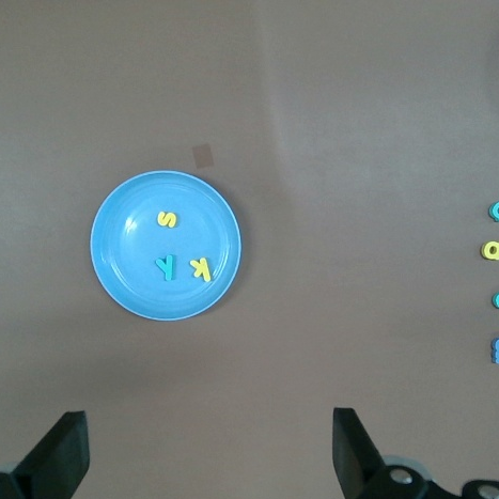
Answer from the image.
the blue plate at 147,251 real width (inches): 7.8
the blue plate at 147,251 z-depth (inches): 22.2
